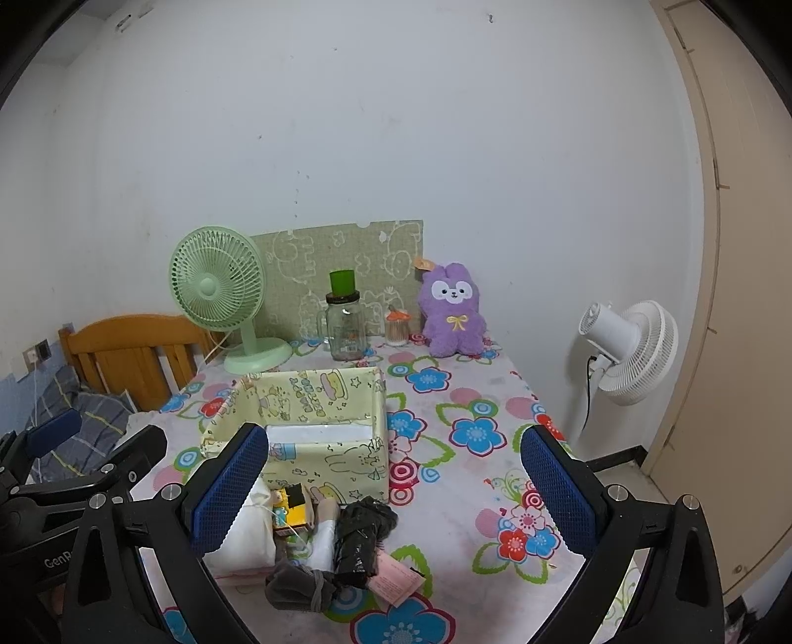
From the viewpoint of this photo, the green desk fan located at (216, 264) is 48.6cm away.
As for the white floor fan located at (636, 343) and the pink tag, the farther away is the white floor fan.
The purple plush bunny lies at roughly 62.5cm from the camera.
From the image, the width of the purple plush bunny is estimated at 12.0cm.
